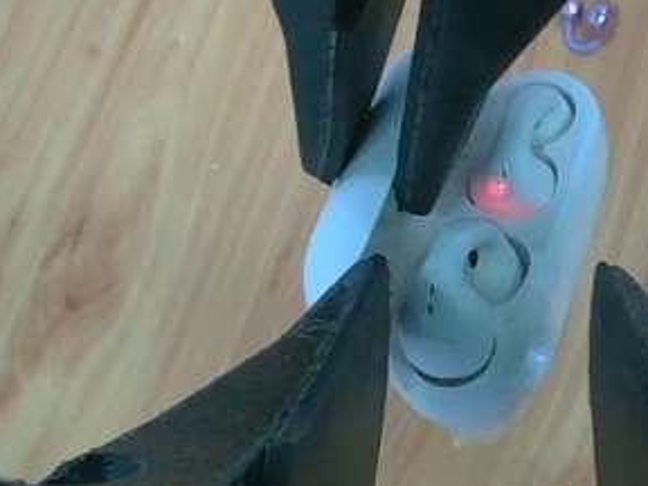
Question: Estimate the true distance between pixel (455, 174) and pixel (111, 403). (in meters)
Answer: approx 0.377m

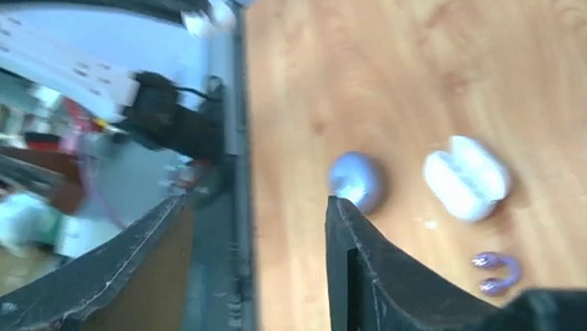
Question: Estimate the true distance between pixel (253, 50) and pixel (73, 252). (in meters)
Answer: approx 0.569m

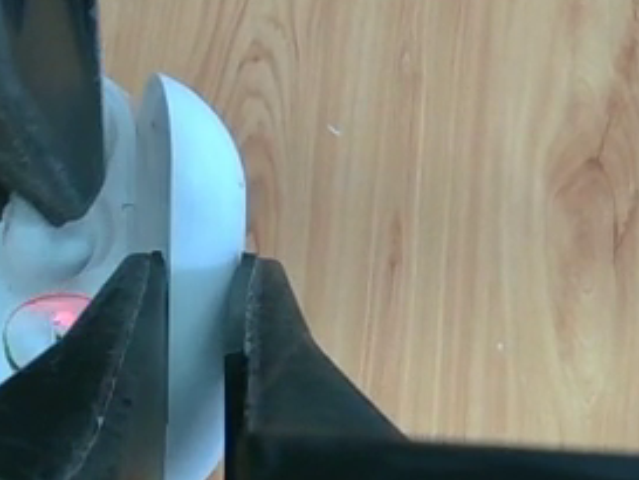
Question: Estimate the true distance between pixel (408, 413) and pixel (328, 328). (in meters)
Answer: approx 0.053m

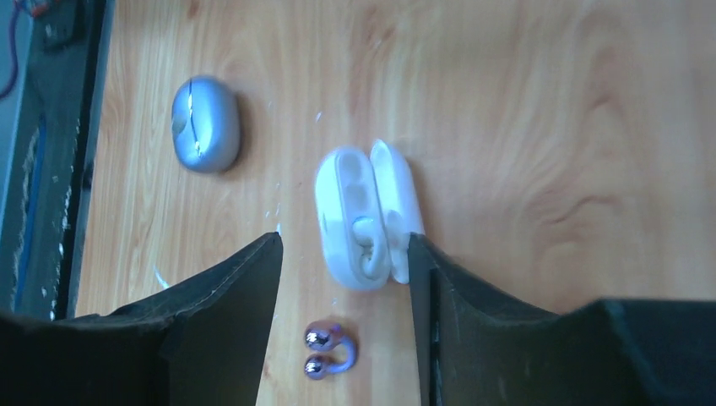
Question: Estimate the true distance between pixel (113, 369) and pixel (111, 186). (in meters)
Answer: approx 0.302m

